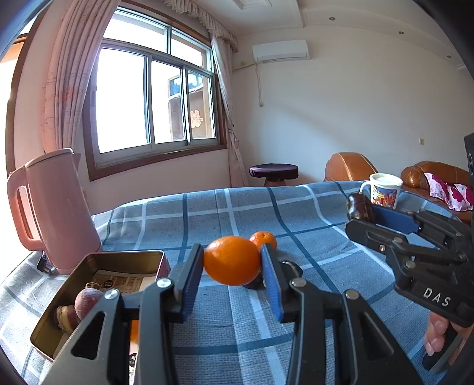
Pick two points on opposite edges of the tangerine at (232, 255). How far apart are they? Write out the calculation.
Physical size ≈ 3.3 cm
Edge pixels: (232, 235), (232, 285)
Size in the image = 285 − 235 = 50 px
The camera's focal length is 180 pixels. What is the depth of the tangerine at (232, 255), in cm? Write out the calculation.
Distance from the camera = focal length × physical size ÷ size in the image = 180 × 3.3 ÷ 50 = 11.9 cm
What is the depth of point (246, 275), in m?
0.11
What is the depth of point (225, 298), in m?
0.21
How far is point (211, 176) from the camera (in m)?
2.14
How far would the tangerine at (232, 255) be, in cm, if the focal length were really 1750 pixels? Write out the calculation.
Distance from the camera = focal length × physical size ÷ size in the image = 1750 × 3.3 ÷ 50 = 115.5 cm
